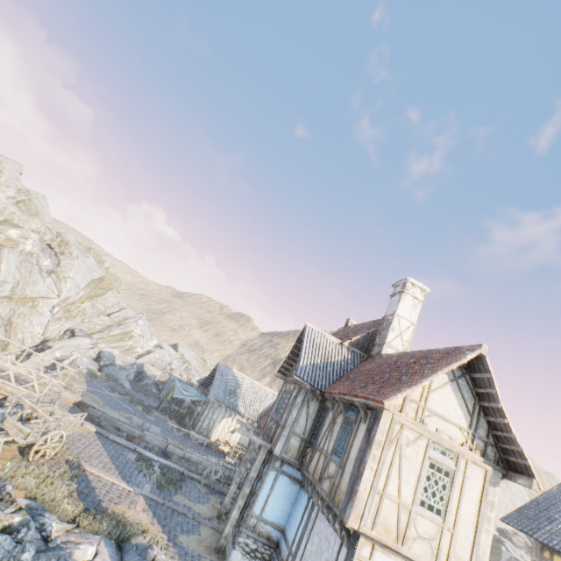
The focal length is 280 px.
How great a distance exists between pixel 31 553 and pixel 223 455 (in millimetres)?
17855

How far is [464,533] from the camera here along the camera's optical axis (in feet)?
25.1

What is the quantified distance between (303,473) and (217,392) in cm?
1587

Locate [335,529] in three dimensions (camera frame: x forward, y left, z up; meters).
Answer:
(8.24, -1.61, -7.33)

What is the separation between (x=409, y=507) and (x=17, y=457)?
13144 millimetres

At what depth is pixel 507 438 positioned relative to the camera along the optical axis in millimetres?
8328

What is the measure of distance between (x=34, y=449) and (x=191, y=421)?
1598 centimetres

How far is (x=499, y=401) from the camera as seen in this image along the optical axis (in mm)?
8328

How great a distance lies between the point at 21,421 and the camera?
35.2 feet

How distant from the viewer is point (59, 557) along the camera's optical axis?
7.04 m

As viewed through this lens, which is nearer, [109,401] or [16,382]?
[16,382]

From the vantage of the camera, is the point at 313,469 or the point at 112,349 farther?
the point at 112,349

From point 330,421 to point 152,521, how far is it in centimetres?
760

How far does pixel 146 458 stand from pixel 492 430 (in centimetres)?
1573

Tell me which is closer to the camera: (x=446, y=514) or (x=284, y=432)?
(x=446, y=514)

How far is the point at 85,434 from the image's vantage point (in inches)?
567

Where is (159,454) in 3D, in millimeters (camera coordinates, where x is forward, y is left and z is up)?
(19031, 8237, -11805)

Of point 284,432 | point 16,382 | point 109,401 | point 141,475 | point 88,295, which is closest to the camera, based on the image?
point 284,432

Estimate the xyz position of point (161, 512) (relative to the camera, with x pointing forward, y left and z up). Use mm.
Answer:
(11367, 4813, -9396)

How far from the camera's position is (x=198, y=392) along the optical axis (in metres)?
26.5

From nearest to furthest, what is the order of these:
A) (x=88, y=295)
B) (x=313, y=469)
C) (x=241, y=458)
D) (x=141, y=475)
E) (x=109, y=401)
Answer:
(x=313, y=469), (x=141, y=475), (x=109, y=401), (x=241, y=458), (x=88, y=295)

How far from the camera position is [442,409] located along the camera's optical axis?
28.5ft

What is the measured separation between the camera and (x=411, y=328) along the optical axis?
1495 cm
